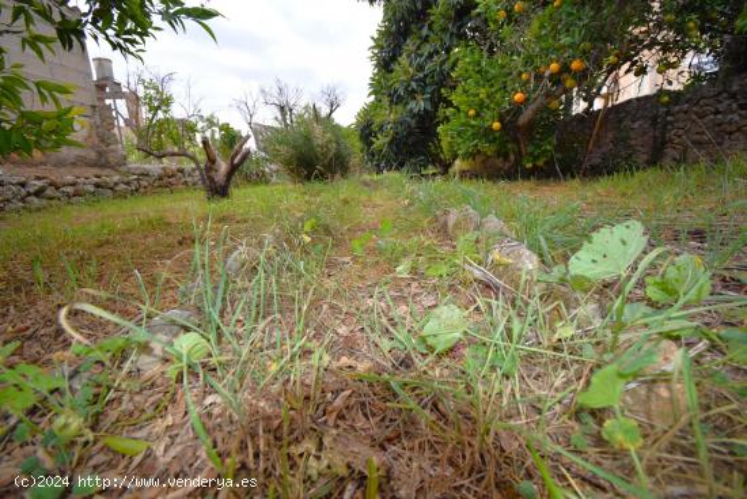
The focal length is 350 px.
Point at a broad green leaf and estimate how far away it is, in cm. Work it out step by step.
Pixel: (609, 252)
Edge pixels: (571, 275), (643, 231)
Apparent span = sqrt((643 - 571)^2 + (275 - 231)^2) = 84 px
Actual span ≈ 12.8 cm
Depth = focal length * actual span / apparent span = 350 * 12.8 / 84 = 53.3 cm
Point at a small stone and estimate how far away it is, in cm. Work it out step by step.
Pixel: (658, 392)
Edge pixels: (649, 420), (672, 341)
Apparent span = sqrt((672 - 649)^2 + (420 - 341)^2) = 82 px
Actual span ≈ 9.1 cm
Depth = focal length * actual span / apparent span = 350 * 9.1 / 82 = 38.8 cm
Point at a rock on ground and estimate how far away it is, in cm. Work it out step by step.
Pixel: (163, 336)
Edge pixels: (139, 369), (184, 310)
Apparent span = sqrt((184 - 139)^2 + (369 - 310)^2) = 74 px
Actual span ≈ 11.3 cm
Depth = focal length * actual span / apparent span = 350 * 11.3 / 74 = 53.4 cm
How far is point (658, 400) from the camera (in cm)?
38.8
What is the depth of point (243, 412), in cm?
41.9
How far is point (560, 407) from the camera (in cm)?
42.5
